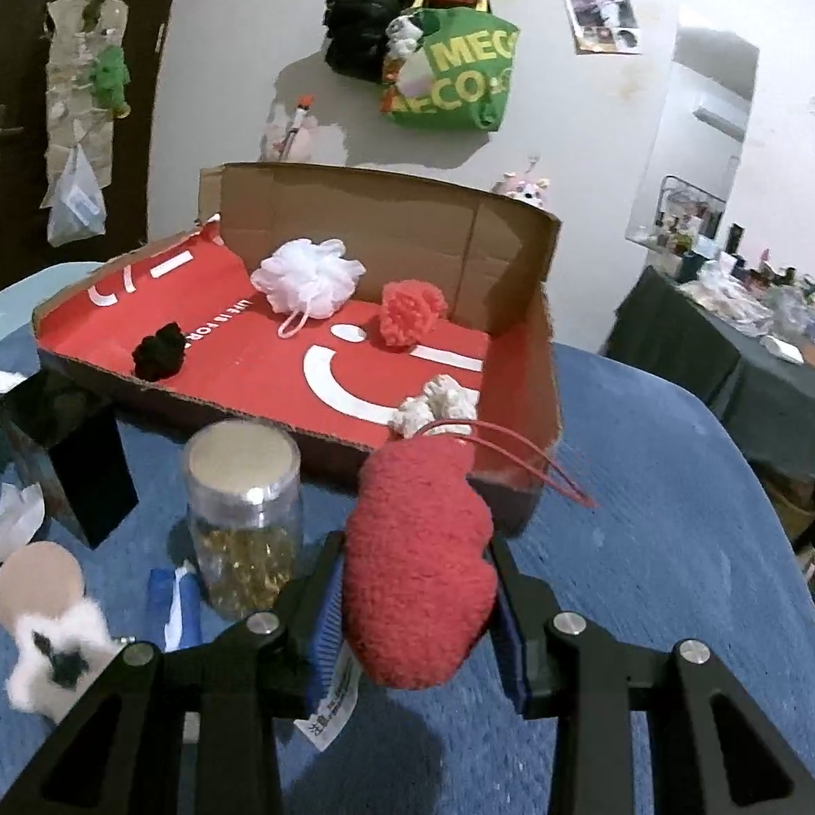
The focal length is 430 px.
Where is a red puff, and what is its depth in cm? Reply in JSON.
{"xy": [414, 307], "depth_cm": 34.0}
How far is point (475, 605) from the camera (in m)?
0.088
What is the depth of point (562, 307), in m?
1.266
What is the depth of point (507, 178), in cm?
103.8
